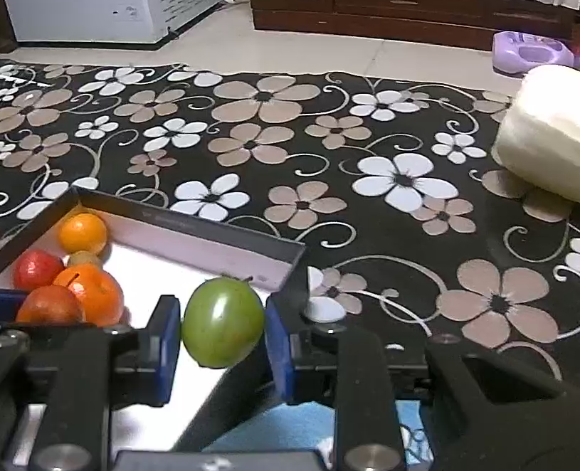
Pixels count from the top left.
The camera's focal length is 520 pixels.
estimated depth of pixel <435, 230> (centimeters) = 34
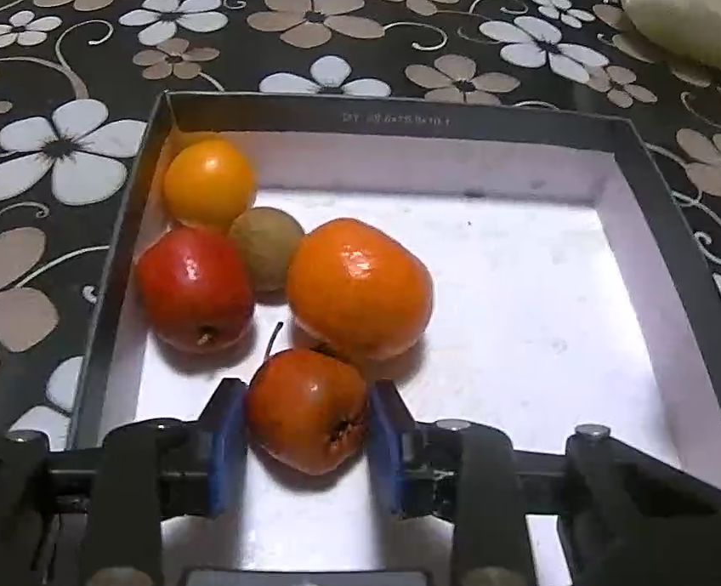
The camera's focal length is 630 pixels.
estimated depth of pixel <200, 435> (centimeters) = 11
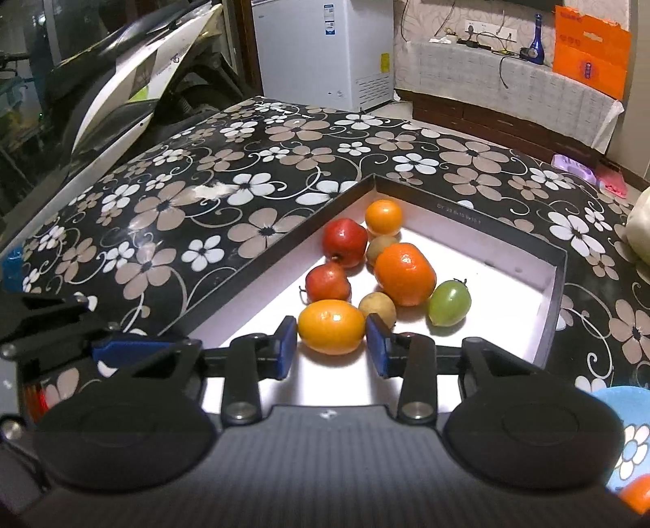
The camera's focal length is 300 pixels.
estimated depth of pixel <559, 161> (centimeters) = 113
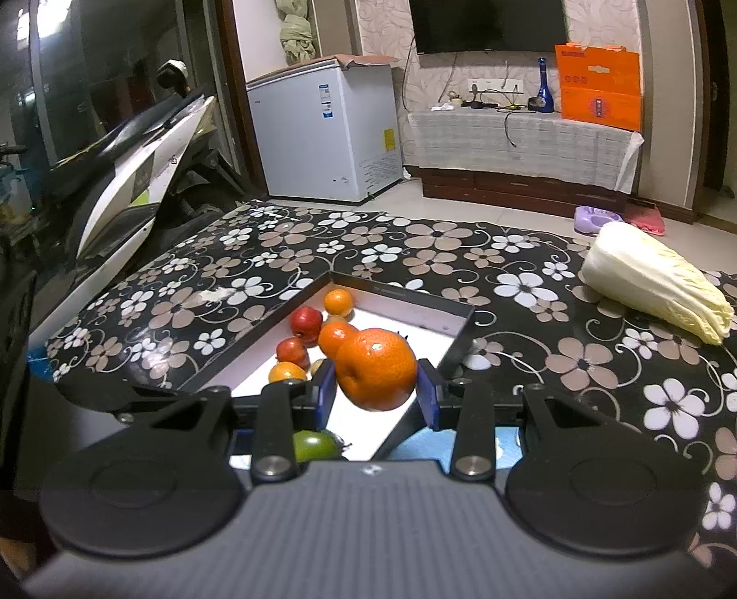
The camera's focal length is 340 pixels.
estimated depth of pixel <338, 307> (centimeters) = 36
